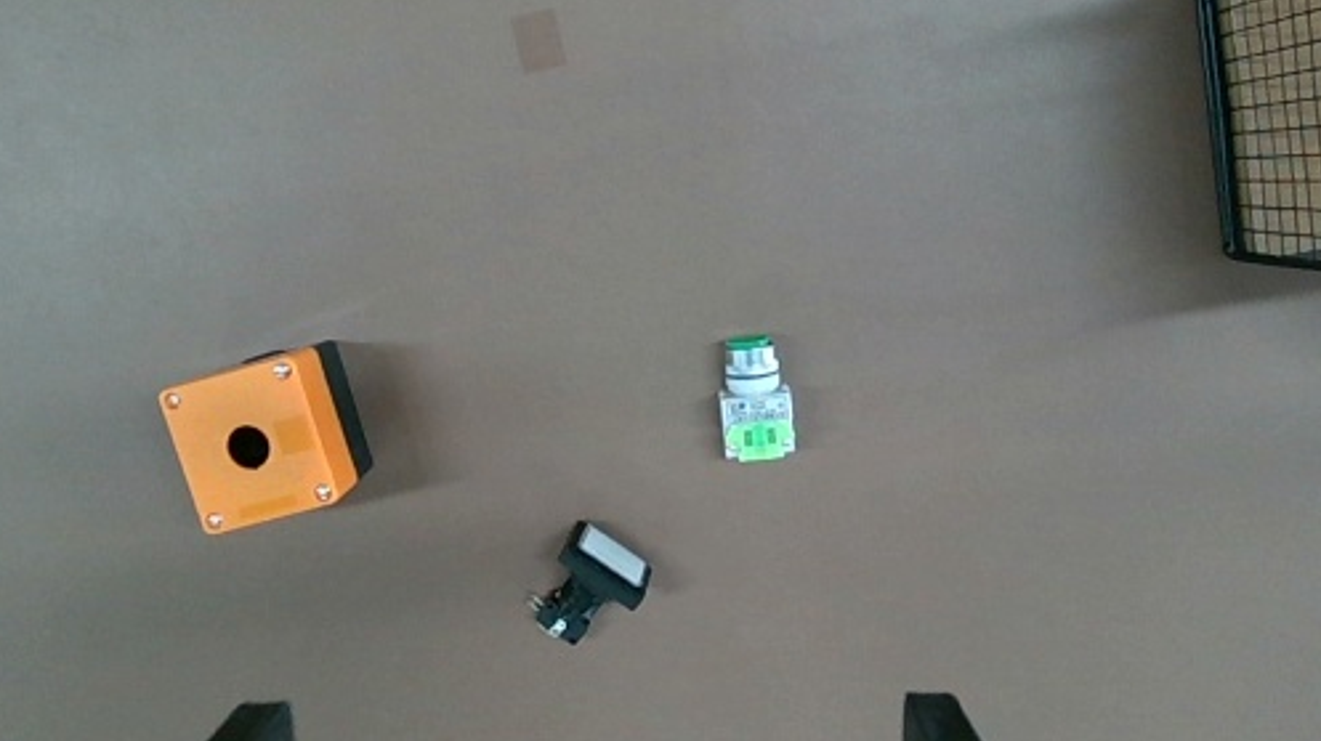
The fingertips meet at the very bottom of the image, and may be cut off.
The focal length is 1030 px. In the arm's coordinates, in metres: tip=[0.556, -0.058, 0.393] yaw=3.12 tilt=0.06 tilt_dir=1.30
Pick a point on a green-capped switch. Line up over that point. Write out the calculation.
Green-capped switch: at (750, 407)
Spot straight below the gripper: (663, 337)
Offset right in the image ≈ 0.046 m
Offset up in the image ≈ -0.034 m
Image right, in the arm's axes = (cos(yaw), sin(yaw)) = (cos(3.12), sin(3.12)) = (-1.000, 0.022)
Image up, in the arm's axes = (-sin(yaw), cos(yaw)) = (-0.022, -1.000)
Move = offset right × image right + offset up × image up = 0.046 × (-1.000, 0.022) + (-0.034) × (-0.022, -1.000) = (-0.045, 0.035) m
New position = tip + move = (0.556, -0.058) + (-0.045, 0.035) = (0.511, -0.023) m
Distance to move = √((-0.045)² + 0.035²) = 0.057 m
Already lined up (within 0.02 m)? 0.057 ≥ 0.02, so no
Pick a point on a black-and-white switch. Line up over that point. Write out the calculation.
Black-and-white switch: at (594, 580)
Spot straight below the gripper: (663, 337)
Offset right in the image ≈ -0.038 m
Offset up in the image ≈ -0.126 m
Image right, in the arm's axes = (cos(yaw), sin(yaw)) = (cos(3.12), sin(3.12)) = (-1.000, 0.022)
Image up, in the arm's axes = (-sin(yaw), cos(yaw)) = (-0.022, -1.000)
Move = offset right × image right + offset up × image up = -0.038 × (-1.000, 0.022) + (-0.126) × (-0.022, -1.000) = (0.041, 0.125) m
New position = tip + move = (0.556, -0.058) + (0.041, 0.125) = (0.597, 0.067) m
Distance to move = √(0.041² + 0.125²) = 0.132 m
Already lined up (within 0.02 m)? 0.132 ≥ 0.02, so no
